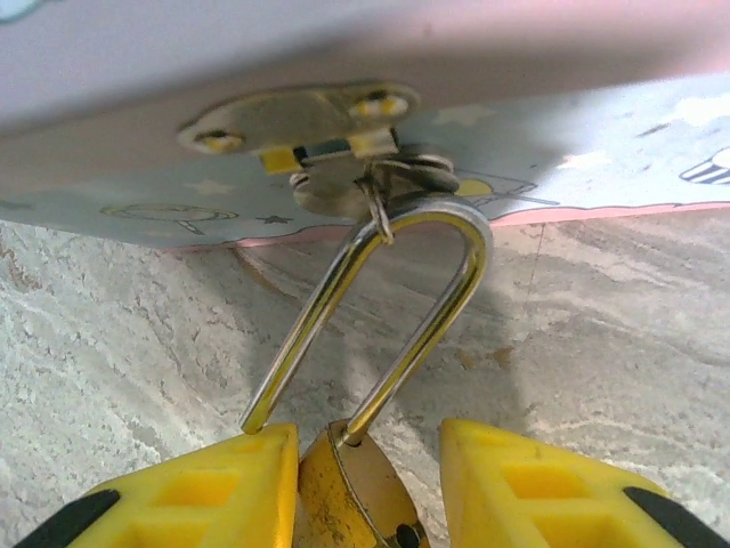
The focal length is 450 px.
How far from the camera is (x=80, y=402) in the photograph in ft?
0.439

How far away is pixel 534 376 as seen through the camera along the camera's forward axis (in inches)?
3.59

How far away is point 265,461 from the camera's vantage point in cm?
7.3

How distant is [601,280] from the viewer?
89 millimetres

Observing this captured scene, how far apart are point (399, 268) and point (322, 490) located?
4.9cm

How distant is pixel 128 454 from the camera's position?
4.94 inches

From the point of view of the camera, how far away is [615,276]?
0.088 meters

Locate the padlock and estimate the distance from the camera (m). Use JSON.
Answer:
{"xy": [348, 492], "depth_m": 0.080}

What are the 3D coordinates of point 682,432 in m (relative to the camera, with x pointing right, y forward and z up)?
(0.058, 0.081, -0.029)

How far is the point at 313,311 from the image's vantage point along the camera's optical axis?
74mm

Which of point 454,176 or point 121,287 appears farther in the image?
point 121,287

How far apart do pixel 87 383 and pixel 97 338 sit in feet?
0.045

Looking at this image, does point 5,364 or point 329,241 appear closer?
point 329,241

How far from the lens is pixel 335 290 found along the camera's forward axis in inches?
2.82

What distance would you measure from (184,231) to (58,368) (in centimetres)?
8.2

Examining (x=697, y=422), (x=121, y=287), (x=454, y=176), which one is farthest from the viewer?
(x=121, y=287)

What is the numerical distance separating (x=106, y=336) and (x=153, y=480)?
0.264 ft

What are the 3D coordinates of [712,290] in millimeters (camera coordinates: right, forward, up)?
(64, 82, -3)
